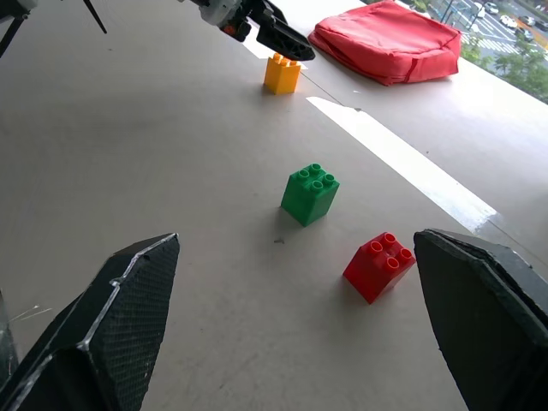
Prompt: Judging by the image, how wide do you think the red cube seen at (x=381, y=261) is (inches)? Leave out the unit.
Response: 1.3

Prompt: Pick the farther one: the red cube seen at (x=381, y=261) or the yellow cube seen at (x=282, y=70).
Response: yellow cube

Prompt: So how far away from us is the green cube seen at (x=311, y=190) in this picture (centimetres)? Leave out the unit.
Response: 26.4

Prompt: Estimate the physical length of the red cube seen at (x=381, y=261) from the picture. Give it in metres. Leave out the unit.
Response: 0.047

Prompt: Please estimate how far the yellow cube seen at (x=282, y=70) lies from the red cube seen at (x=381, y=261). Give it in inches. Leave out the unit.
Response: 10.8

